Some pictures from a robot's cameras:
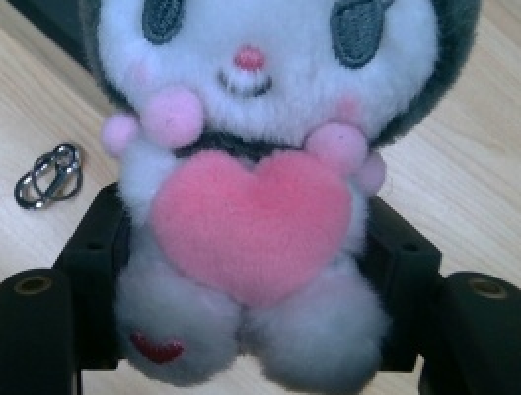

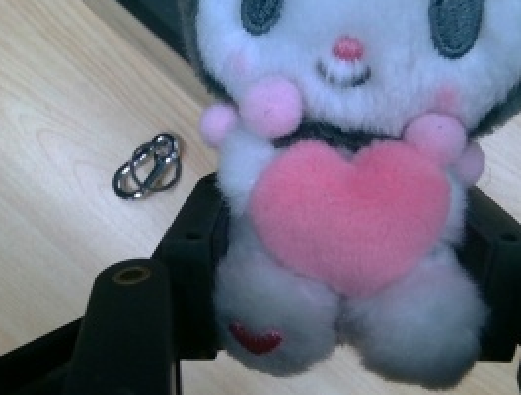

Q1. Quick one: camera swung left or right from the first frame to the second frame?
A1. left

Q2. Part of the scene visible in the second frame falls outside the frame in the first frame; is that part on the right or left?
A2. left

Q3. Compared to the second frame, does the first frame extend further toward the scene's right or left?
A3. right

